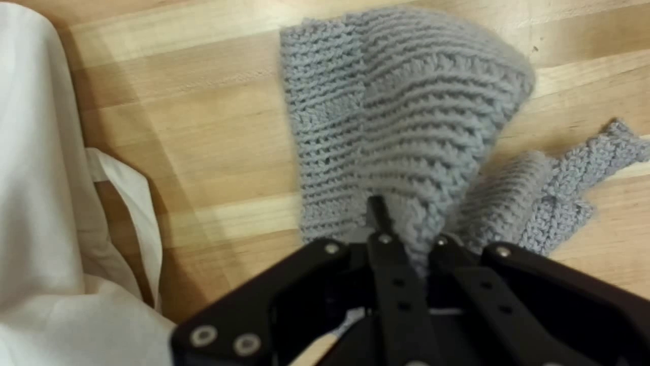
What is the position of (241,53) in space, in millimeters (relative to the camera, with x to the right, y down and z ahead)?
(-54, -83, 239)

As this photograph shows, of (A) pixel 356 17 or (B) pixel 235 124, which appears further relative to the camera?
(B) pixel 235 124

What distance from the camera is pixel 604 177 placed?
0.760 ft

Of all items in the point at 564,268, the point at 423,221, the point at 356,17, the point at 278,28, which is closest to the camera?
the point at 564,268

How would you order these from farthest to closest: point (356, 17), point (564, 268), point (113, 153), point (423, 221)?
point (113, 153) → point (356, 17) → point (423, 221) → point (564, 268)

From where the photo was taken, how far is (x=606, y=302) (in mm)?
97

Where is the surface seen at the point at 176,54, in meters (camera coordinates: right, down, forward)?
(-0.096, -0.083, 0.241)

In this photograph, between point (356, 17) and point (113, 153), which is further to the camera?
point (113, 153)

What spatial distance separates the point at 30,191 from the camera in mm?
214

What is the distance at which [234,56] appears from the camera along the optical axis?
0.239m

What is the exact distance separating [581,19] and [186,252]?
305mm

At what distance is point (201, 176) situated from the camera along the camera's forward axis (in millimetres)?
261

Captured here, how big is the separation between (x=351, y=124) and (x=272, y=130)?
0.059 m

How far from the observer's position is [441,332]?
88mm

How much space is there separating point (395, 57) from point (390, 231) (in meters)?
0.087

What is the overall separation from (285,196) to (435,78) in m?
0.143

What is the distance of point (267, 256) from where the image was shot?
0.276m

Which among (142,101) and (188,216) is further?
(188,216)

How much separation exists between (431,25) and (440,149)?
68mm

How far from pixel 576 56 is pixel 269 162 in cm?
20.7

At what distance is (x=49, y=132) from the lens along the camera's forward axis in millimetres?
223

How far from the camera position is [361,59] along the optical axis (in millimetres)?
208

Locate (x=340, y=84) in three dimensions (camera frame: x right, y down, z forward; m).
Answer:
(0.009, -0.059, 0.220)
